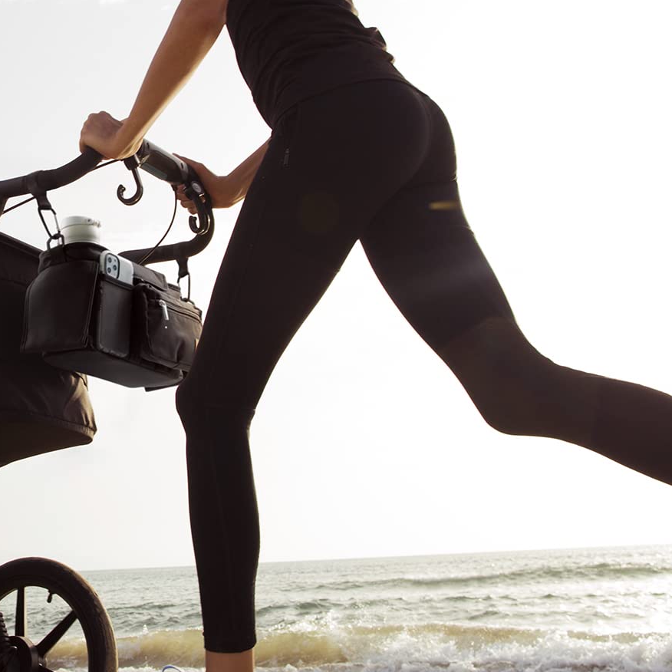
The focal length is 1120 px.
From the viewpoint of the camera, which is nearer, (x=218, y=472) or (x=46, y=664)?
(x=218, y=472)

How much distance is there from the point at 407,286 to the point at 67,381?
0.87 meters

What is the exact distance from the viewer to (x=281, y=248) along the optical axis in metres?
2.00

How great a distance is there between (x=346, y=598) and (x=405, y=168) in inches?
674

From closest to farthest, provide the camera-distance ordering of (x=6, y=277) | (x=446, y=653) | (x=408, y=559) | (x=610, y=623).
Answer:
(x=6, y=277)
(x=446, y=653)
(x=610, y=623)
(x=408, y=559)

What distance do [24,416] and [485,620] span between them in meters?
12.3

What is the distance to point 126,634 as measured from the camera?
15.4m

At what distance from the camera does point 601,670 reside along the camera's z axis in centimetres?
839

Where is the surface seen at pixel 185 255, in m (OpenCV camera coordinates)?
(-0.36, -0.19, 2.69)

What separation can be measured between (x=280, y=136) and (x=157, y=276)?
0.58 m

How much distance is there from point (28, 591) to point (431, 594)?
1593cm

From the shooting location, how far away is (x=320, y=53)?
6.70 feet

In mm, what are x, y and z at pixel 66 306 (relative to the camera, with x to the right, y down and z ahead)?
(-544, -59, 2232)

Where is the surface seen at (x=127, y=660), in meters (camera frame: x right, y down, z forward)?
(-2.36, 3.63, 12.82)

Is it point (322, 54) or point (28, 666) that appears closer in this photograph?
point (322, 54)

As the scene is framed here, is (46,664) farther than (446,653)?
No

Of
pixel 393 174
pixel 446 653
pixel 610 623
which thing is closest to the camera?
pixel 393 174

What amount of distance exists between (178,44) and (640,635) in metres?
9.85

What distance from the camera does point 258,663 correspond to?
10.2 metres

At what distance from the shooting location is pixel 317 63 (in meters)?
2.03

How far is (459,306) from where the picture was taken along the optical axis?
212cm

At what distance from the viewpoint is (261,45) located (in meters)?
2.11

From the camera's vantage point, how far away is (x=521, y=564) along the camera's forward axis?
2985 cm
